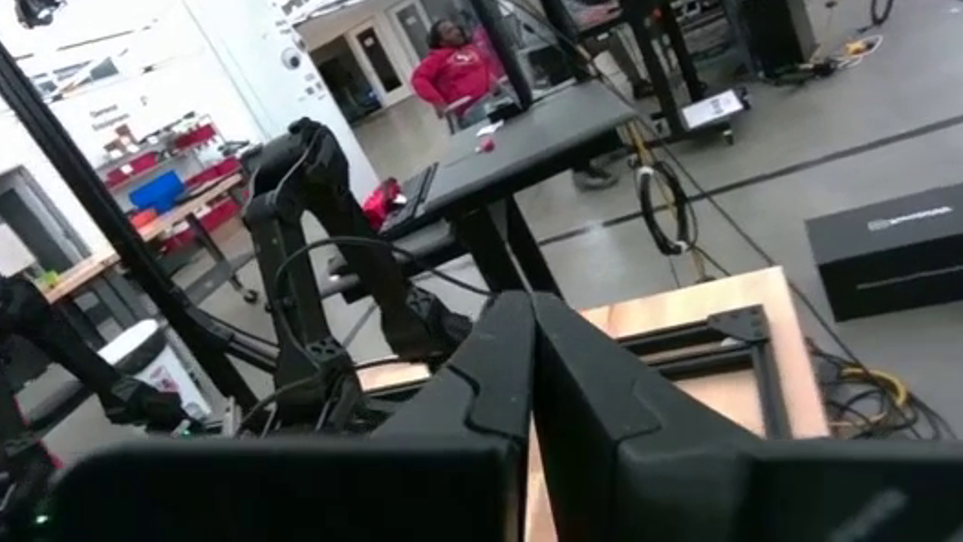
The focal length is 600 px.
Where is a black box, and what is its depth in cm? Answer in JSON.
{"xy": [941, 246], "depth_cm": 155.3}
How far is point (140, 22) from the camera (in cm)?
449.1
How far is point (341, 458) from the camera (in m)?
0.034
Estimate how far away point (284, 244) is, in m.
0.568
